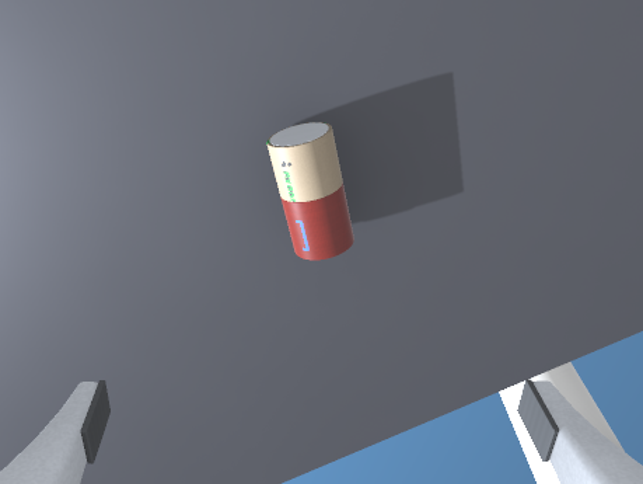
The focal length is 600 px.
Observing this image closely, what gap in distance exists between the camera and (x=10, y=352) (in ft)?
0.971

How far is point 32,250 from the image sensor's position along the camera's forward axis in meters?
0.269

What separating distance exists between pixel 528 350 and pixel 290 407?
0.413ft

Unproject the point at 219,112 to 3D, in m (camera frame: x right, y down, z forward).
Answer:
(-0.042, -0.052, 0.242)

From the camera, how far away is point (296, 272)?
279 millimetres

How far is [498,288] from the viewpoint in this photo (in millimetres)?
286

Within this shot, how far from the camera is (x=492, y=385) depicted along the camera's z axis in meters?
0.314

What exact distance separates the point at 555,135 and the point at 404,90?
0.065m

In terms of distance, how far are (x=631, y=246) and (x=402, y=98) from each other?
12.6 centimetres

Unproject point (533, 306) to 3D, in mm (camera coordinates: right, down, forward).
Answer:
(101, 31, 292)

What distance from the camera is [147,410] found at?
1.039 feet

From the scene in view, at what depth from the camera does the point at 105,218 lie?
262 mm

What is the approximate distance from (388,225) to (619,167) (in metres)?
0.097

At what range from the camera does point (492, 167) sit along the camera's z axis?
258mm
